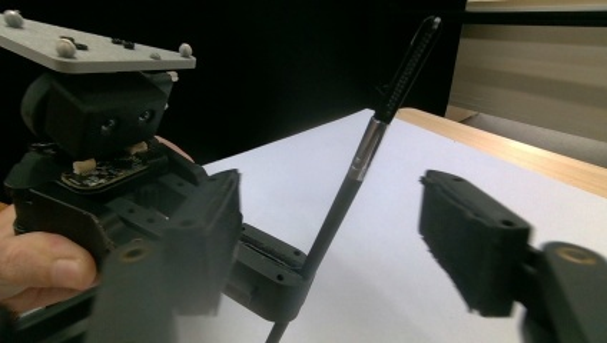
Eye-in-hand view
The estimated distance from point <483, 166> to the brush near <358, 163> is 35 centimeters.
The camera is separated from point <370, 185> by 38 centimeters.
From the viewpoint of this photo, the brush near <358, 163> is 10 centimeters away.
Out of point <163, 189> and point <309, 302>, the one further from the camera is point <309, 302>.
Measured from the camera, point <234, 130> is 96 centimeters away.
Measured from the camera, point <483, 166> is 38 centimeters away.
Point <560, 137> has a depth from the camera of 127 centimeters.
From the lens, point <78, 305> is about 6 centimeters away.
